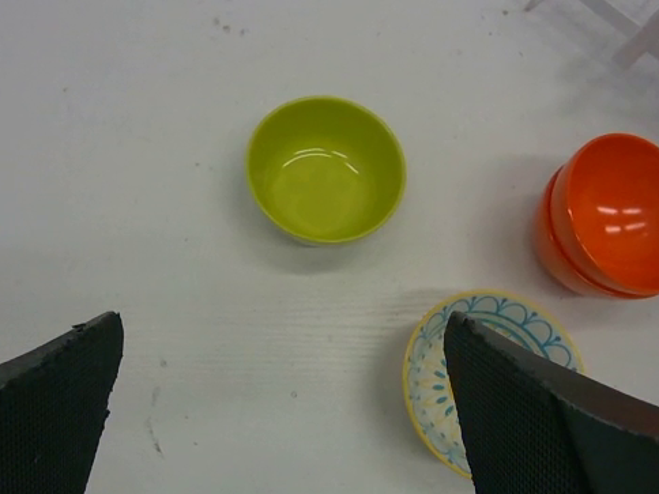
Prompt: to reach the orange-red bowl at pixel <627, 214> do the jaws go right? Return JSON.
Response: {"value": true}

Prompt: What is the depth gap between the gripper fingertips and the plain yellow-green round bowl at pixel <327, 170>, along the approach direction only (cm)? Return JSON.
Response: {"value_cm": 24.6}

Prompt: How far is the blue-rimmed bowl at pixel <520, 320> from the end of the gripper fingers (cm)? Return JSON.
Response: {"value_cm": 26.0}

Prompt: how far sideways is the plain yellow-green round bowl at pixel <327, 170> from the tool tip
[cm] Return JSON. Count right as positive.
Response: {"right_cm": 2.6}

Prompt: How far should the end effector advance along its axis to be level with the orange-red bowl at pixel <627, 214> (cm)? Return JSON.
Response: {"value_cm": 20.7}

